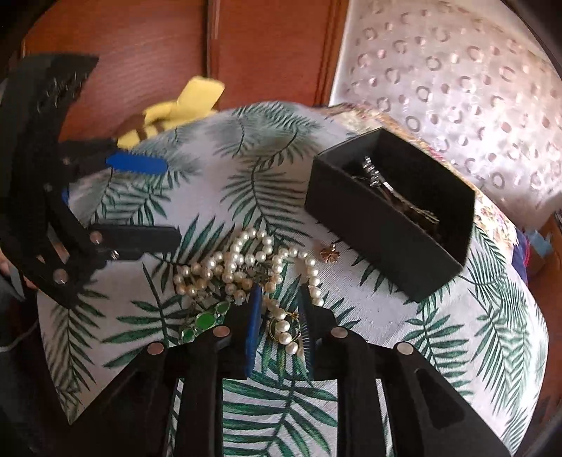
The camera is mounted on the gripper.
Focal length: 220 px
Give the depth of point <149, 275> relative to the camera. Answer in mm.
Depth: 139 millimeters.
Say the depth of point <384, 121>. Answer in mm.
Somewhere near 1063 millimeters.
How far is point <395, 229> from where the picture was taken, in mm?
That's 124 millimeters.
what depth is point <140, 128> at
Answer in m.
Roughly 0.413 meters from the viewpoint.
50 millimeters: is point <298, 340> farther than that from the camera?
Yes.
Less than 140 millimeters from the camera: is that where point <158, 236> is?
Yes.
